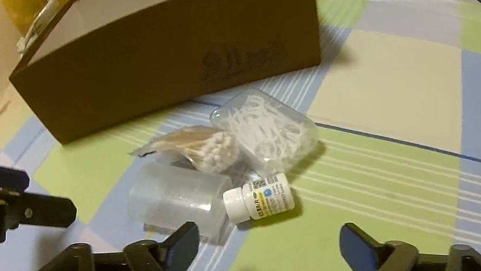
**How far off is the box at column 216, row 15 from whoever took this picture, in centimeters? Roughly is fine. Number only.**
26

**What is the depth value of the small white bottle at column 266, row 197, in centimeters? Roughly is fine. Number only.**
21

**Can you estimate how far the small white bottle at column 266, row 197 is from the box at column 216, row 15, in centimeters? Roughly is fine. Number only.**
17

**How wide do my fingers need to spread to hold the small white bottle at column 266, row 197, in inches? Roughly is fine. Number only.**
1

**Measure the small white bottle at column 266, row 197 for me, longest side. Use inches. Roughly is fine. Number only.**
2

